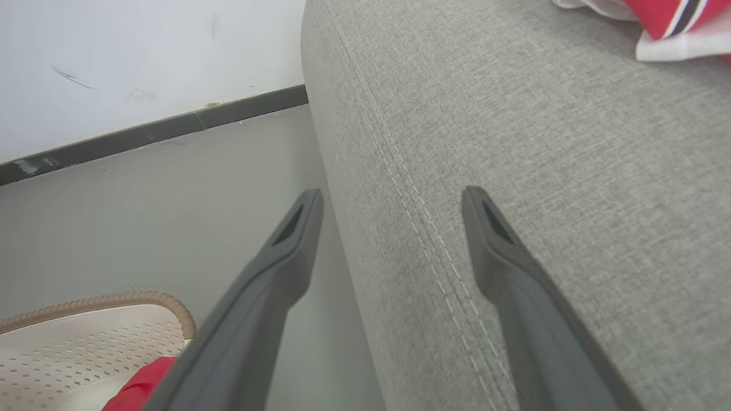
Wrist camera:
Q1. Report the depth value at the bright white wall @ (98,18).
A1. Roughly 0.551 meters

Q2. Point (644,61) from the bright white wall @ (98,18), distance?
A2. Roughly 0.735 meters

Q3. farther from camera: point (253,338) or point (149,238)?
A3. Point (149,238)

